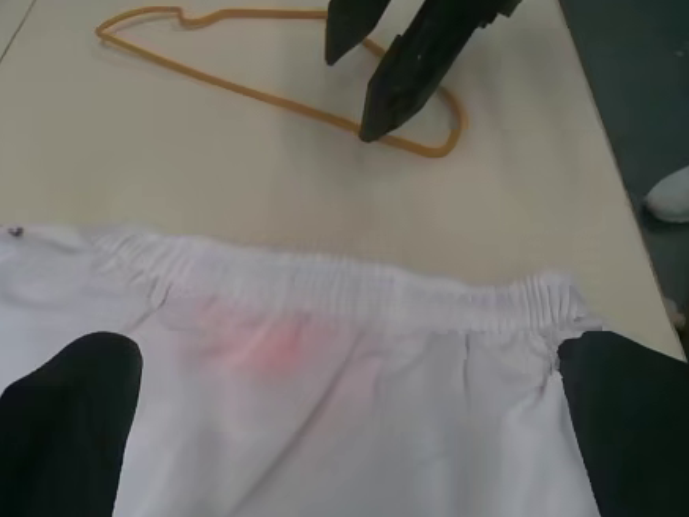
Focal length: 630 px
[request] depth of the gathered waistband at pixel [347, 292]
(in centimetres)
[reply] Roughly 25.2 cm.
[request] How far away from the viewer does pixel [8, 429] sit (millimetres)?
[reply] Roughly 65 mm.
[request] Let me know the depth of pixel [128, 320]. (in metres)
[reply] Roughly 0.251 m.
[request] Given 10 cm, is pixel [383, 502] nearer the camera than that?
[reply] No.
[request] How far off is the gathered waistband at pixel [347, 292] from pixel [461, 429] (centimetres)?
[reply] Roughly 7.2 cm.
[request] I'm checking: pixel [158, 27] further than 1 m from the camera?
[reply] No.
